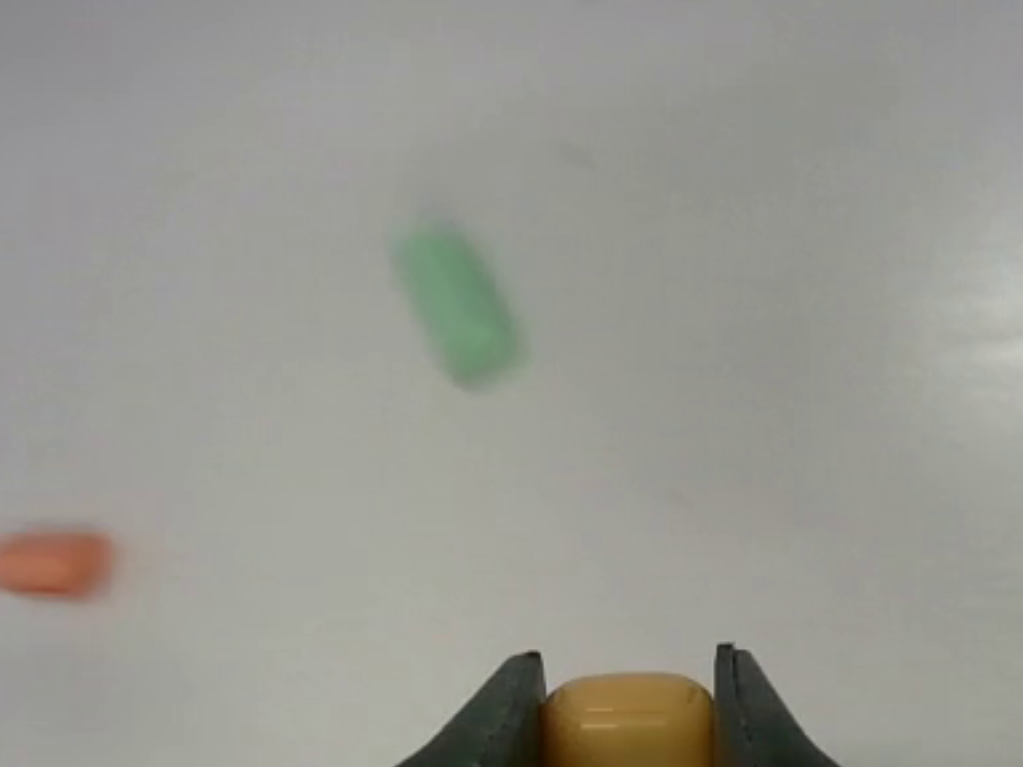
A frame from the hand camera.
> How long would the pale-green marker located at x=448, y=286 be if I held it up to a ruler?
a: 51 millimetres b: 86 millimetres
a
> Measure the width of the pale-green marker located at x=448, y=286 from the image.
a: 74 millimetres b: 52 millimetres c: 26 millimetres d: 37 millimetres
c
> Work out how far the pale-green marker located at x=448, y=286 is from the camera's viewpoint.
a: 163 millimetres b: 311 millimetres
b
